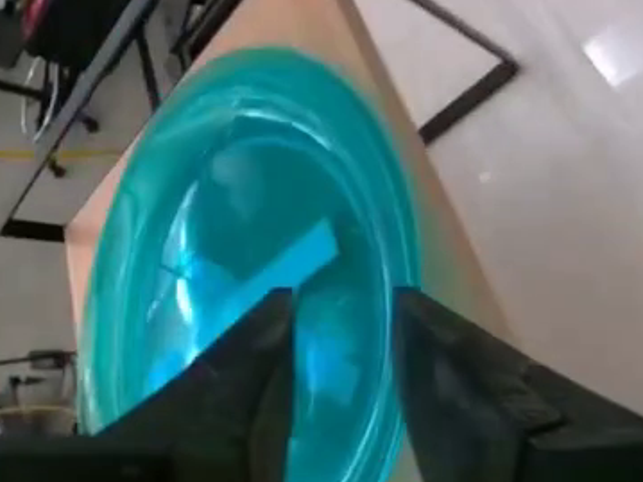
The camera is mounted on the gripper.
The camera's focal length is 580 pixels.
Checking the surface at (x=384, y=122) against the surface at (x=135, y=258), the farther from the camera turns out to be the surface at (x=135, y=258).
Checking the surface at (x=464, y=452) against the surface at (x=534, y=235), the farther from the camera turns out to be the surface at (x=534, y=235).
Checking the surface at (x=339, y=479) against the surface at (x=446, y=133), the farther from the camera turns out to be the surface at (x=446, y=133).
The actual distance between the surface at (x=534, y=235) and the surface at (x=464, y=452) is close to 22 cm.
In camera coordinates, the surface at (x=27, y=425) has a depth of 261 cm.
